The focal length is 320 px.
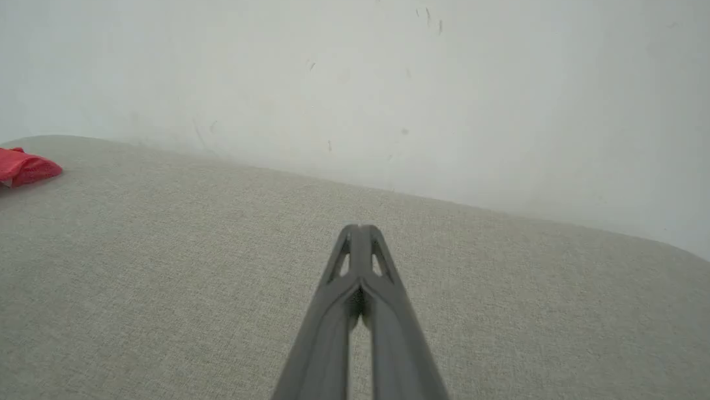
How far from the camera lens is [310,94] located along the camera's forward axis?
0.52 m

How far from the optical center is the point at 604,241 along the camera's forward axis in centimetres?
38.6

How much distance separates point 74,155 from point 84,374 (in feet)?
1.28

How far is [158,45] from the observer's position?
54.0cm

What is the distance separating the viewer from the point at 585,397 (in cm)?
22.1

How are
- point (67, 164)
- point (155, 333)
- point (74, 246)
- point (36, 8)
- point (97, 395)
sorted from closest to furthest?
point (97, 395) → point (155, 333) → point (74, 246) → point (67, 164) → point (36, 8)

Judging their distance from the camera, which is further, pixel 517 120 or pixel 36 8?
pixel 36 8

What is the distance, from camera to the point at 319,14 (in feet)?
1.46

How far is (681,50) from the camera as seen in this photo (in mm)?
358

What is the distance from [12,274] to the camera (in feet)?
0.88

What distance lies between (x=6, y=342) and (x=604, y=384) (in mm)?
433

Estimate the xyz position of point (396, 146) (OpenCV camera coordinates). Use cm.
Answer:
(6.7, -8.8, 53.1)

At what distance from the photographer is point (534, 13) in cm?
37.9

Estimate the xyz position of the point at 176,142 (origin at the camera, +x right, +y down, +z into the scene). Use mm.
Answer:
(-364, -116, 656)

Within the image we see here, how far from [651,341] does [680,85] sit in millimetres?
329

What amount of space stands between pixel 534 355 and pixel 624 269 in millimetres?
192

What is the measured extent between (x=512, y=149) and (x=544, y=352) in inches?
12.60

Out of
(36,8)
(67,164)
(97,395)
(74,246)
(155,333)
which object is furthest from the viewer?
(36,8)

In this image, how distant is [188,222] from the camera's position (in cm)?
33.8

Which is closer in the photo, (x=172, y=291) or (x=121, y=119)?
(x=172, y=291)

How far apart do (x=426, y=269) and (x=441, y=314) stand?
50 millimetres

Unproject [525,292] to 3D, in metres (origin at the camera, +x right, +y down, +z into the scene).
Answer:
(0.159, 0.087, 0.298)

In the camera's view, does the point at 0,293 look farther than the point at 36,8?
No
